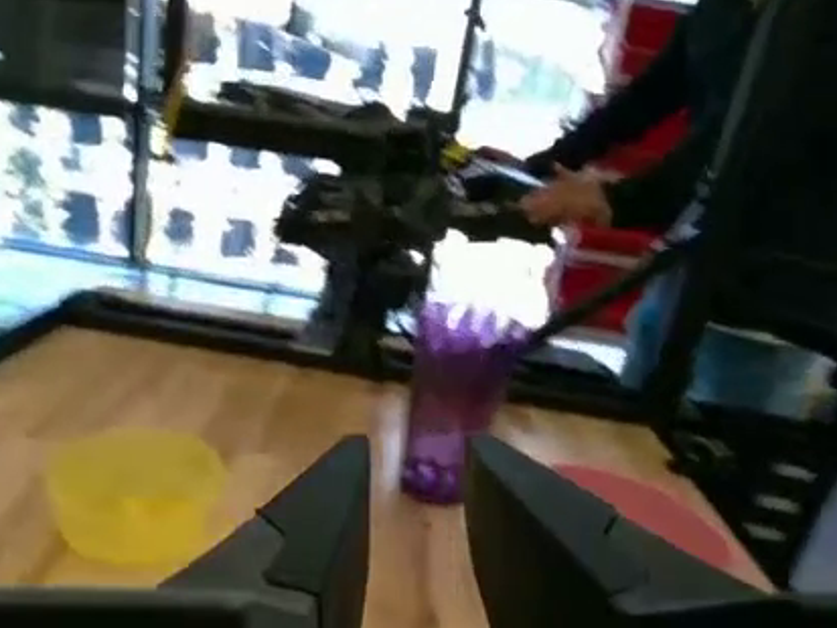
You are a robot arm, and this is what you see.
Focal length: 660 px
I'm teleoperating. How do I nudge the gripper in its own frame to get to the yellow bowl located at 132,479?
17.3 cm left, 18.9 cm down, 31.7 cm forward.

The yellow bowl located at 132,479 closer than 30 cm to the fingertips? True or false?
False.

